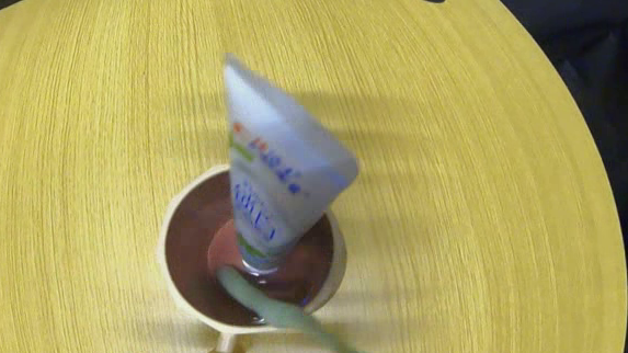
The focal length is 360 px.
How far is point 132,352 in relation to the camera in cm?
20.5

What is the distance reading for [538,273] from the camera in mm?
281

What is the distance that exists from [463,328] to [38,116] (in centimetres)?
44.5

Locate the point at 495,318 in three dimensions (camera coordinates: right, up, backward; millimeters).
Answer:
(169, -131, -259)

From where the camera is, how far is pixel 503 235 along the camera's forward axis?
0.287 m

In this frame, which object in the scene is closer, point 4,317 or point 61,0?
point 4,317

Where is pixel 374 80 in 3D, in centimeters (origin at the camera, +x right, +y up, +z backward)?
(5.9, 10.3, -31.8)

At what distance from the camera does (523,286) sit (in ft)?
0.898

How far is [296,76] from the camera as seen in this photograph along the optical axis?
30.7cm

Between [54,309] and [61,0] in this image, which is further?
[61,0]

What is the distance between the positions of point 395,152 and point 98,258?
262mm

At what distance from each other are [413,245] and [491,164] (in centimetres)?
12.5

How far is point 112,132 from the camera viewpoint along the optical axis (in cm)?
26.4

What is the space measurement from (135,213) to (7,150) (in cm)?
16.8

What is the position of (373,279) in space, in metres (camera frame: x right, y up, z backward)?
(0.048, -0.087, -0.255)

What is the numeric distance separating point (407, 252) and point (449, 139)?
12.6 centimetres

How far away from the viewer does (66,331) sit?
200 mm

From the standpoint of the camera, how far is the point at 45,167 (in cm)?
24.4

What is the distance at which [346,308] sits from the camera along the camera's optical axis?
0.802 feet

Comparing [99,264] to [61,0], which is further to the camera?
[61,0]

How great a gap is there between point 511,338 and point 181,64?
0.418 metres
